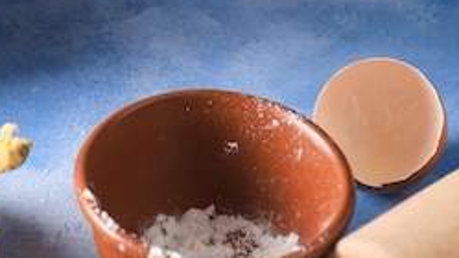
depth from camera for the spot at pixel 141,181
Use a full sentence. The photo places the spot at pixel 141,181 at a depth of 819 mm.
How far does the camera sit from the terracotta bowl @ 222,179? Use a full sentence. Measured from the camera, the terracotta bowl @ 222,179 is 826 mm away.
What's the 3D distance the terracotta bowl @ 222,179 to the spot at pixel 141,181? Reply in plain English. Straight-line distance, the terracotta bowl @ 222,179 to the spot at pixel 141,181: 28 mm.
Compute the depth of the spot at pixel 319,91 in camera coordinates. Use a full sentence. In this image, the depth of the spot at pixel 319,91 is roughly 893 mm.
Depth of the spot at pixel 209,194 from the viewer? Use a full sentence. The distance from the camera to the spot at pixel 209,194 comes out to 826 mm.
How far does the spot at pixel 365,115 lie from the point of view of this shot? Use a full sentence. The estimated depth of the spot at pixel 365,115 from the camera is 863 mm.
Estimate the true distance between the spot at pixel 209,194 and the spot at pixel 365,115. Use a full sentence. The direct distance between the spot at pixel 209,194 and the spot at pixel 365,115 works out to 72 mm.
